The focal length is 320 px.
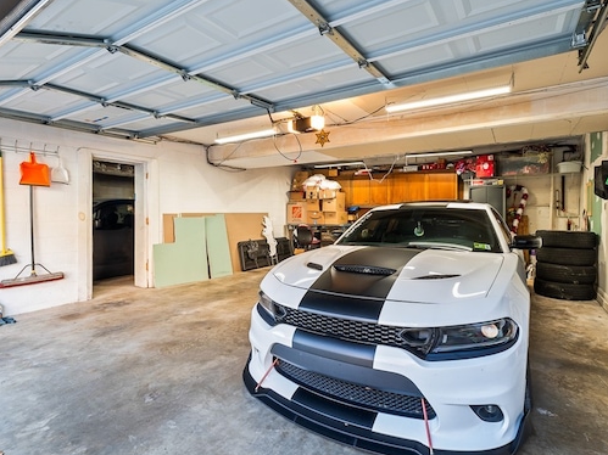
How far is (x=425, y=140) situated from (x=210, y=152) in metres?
4.17

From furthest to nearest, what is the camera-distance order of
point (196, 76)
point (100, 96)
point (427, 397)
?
point (100, 96) > point (196, 76) > point (427, 397)

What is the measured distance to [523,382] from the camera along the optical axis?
4.89 ft

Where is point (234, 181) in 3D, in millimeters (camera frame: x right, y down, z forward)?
(-1582, -1050, 7337)

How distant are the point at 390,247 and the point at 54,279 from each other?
458 centimetres

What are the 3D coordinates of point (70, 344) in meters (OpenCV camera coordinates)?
(-2.26, 1.13, 3.15)

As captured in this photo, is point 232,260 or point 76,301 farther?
point 232,260

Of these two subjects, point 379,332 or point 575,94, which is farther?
point 575,94

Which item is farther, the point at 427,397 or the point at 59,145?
the point at 59,145

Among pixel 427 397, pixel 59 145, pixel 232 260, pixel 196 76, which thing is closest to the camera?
pixel 427 397

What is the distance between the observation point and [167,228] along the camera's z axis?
592cm

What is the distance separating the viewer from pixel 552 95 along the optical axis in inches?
140

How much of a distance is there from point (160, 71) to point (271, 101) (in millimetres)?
1129

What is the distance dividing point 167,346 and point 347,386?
84.3 inches

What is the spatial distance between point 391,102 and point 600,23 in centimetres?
224

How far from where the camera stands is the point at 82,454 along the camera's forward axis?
1.68 metres

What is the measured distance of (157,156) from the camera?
571cm

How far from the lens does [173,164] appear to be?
6.01 m

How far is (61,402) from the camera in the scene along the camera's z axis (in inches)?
85.2

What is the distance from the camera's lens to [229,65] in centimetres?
251

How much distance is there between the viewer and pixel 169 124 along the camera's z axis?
14.5ft

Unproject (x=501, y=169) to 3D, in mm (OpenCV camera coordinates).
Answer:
(4216, -1242, 6837)

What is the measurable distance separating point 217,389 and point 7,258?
143 inches
